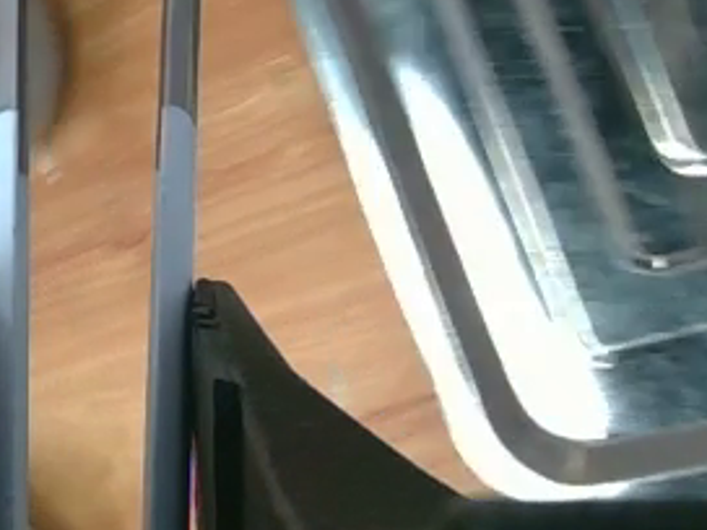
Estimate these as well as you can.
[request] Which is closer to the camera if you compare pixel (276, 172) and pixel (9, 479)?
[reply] Pixel (9, 479).
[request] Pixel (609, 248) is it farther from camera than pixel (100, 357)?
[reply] No.
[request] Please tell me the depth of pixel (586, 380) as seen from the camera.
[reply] About 35.1 centimetres.
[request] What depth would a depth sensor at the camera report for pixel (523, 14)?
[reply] About 33.4 centimetres.
